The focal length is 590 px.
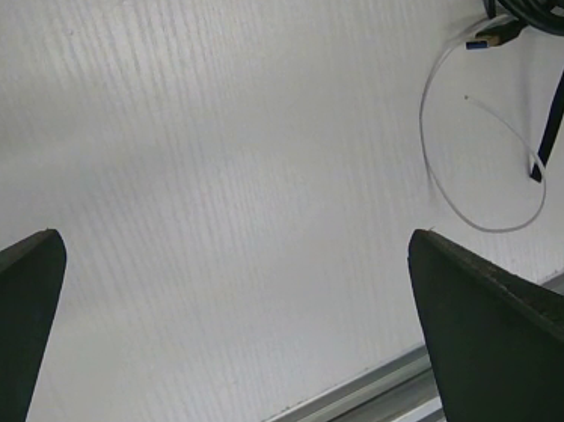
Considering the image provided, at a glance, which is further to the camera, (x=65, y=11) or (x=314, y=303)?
(x=314, y=303)

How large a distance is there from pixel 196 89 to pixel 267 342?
13.2 cm

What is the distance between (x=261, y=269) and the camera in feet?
0.948

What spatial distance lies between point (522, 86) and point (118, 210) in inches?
9.26

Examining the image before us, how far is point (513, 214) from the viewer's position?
1.184 feet

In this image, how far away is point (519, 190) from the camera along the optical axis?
358 millimetres

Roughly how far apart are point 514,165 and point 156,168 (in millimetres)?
214

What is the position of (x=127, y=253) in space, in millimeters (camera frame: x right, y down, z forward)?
(-68, 19, 256)

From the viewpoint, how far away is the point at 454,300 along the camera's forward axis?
123 mm

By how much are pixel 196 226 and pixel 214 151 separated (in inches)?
1.39

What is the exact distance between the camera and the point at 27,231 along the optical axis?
23.4 centimetres

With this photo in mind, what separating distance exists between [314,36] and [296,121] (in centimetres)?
4.0

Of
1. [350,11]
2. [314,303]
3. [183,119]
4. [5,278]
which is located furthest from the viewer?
[314,303]

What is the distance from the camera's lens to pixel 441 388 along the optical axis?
5.31 inches

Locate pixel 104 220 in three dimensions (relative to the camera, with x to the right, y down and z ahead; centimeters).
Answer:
(-7.5, 0.4, 24.8)

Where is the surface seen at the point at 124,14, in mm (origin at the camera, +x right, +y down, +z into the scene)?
(-64, -79, 230)

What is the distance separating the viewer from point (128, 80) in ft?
0.780

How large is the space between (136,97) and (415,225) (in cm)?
16.8

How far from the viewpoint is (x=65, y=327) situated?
0.825 ft

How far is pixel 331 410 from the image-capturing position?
33.2 cm

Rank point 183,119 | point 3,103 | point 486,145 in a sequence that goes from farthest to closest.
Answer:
point 486,145 → point 183,119 → point 3,103

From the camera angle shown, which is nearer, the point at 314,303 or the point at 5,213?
the point at 5,213

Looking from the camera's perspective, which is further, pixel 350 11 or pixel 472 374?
pixel 350 11
